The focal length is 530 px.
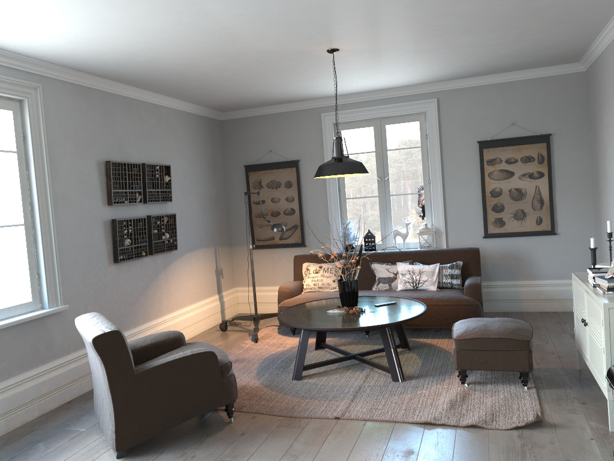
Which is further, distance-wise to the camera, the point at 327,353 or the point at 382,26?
the point at 327,353

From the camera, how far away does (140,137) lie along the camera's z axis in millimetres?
5511

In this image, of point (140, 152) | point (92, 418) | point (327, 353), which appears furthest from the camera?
point (140, 152)

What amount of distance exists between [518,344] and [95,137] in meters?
3.96

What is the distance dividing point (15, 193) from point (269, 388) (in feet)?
8.35

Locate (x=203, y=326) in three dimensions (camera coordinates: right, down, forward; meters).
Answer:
(-1.25, 1.20, 6.41)

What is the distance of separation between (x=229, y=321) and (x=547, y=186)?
12.9 ft

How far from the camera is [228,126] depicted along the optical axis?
7.22 m

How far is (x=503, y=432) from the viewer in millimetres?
3190

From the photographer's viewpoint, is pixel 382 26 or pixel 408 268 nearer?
pixel 382 26

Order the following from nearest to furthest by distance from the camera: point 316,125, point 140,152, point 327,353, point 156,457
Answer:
point 156,457
point 327,353
point 140,152
point 316,125

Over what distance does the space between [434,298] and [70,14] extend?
3.92 metres

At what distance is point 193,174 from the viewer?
648cm

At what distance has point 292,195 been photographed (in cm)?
695

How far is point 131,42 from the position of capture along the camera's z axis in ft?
12.9

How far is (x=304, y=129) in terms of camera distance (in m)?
6.88

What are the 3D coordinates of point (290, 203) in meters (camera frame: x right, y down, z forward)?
(-0.22, -0.30, 6.97)

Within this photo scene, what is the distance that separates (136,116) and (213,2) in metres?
2.49

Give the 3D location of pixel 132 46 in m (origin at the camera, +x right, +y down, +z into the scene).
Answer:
(-1.32, -1.37, 4.03)

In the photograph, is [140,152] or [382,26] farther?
[140,152]

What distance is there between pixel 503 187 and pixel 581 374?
2.62 meters

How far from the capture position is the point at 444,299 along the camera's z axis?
17.1ft

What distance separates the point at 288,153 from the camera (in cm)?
697
